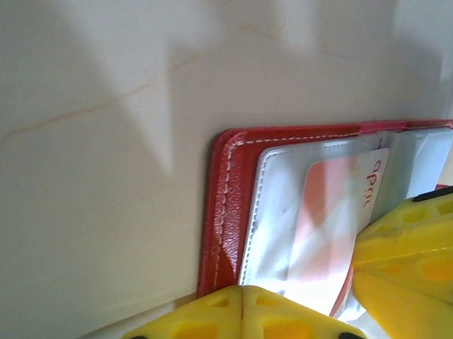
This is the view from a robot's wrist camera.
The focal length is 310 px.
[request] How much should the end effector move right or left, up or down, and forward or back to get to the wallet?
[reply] The wallet is 0.6 cm to the right, 4.1 cm up and 0.4 cm forward.
